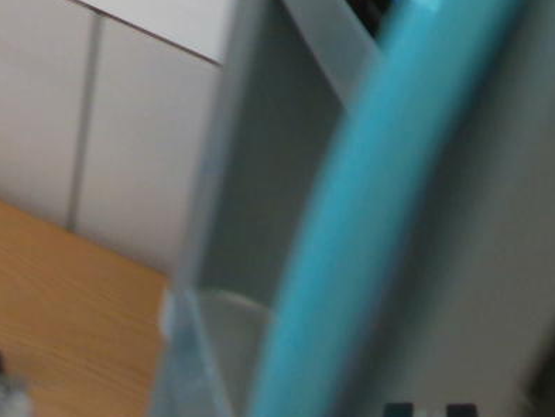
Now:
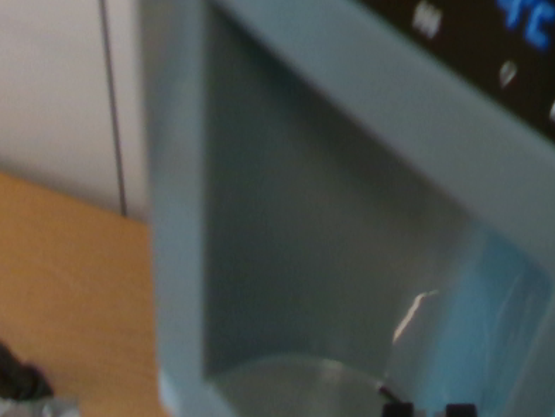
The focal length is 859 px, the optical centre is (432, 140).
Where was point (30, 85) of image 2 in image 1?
[8, 106]
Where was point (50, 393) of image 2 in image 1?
[1, 372]
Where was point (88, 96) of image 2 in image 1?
[61, 120]
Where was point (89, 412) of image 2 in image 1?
[37, 395]
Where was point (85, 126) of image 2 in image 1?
[52, 147]
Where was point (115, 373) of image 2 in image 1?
[60, 364]
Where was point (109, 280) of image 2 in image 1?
[58, 286]
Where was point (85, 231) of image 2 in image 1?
[37, 242]
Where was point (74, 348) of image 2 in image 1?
[24, 340]
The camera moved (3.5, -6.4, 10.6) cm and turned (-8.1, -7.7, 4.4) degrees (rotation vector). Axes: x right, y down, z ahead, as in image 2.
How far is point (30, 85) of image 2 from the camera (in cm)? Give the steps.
Match in image 1: (8, 106)
Lens distortion: small
With the camera's turn undone = (8, 106) rotated by (8.1, 7.7, -4.4) degrees = (133, 15)
Parallax in x = 133 − 30 = 103 px
Pixels from centre = 133 − 432 = -299 px
Depth = (focal length × move right − pixels from centre × move ahead) ÷ parallax = (859 × 3.5 − (-299) × 10.6) ÷ 103 = (3006.5 − (-3169.4)) ÷ 103 = 6175.9 ÷ 103 = 60.0 cm
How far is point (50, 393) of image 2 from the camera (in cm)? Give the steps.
Match in image 1: (1, 372)
Lens distortion: too large to triangulate
Estimated depth ≈ 52.3 cm
